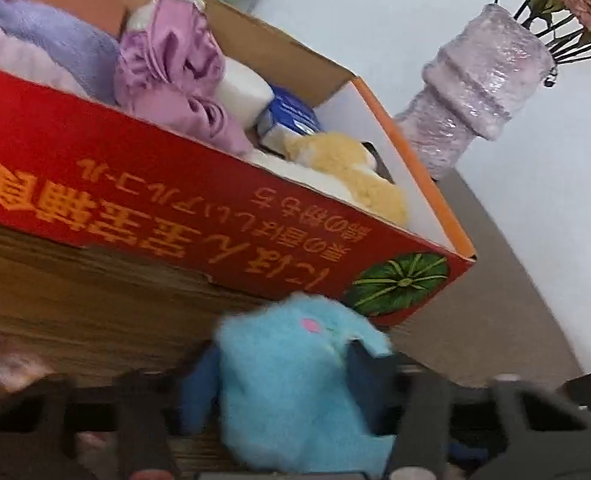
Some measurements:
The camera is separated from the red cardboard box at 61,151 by 13 cm.
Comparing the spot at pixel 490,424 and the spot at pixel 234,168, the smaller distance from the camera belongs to the spot at pixel 490,424.
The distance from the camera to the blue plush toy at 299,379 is 14 cm.
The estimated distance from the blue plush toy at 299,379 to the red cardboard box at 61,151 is 11 cm.
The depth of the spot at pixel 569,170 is 60 cm.
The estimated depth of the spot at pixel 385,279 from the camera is 23 cm.
